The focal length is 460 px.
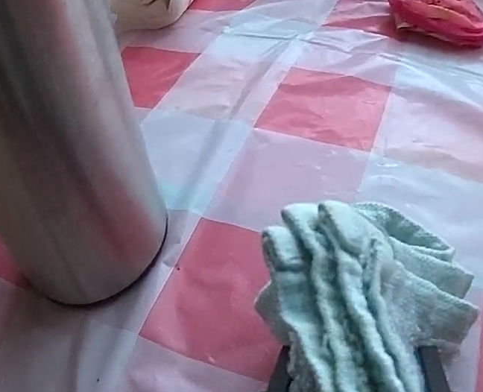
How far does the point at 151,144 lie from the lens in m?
0.214

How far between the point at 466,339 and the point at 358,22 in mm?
217

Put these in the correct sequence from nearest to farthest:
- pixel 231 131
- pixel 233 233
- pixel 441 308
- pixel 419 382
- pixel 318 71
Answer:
pixel 419 382, pixel 441 308, pixel 233 233, pixel 231 131, pixel 318 71

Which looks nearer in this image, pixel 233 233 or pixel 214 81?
pixel 233 233

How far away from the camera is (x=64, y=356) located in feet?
0.484

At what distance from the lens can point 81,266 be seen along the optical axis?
0.145 meters

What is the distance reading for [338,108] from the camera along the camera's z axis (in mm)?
219

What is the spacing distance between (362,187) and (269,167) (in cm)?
4.0

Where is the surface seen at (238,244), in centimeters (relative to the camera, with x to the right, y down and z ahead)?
(-0.1, 1.8, 17.1)

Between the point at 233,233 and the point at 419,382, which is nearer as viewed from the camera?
the point at 419,382

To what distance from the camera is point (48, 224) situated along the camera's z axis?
0.129m

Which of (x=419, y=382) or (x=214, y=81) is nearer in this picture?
(x=419, y=382)

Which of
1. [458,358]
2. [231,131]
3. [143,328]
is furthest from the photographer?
[231,131]

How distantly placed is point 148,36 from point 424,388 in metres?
0.269

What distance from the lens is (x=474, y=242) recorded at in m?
0.160

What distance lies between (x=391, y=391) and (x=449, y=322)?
0.047 metres

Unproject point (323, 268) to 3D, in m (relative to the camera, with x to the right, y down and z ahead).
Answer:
(0.017, 0.015, 0.093)

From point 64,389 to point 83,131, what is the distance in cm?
8.5

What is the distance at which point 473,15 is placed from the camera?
258 mm

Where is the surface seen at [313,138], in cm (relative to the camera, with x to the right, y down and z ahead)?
(3.2, -2.6, 20.5)

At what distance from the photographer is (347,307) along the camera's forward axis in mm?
86

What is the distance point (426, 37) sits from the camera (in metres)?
0.264
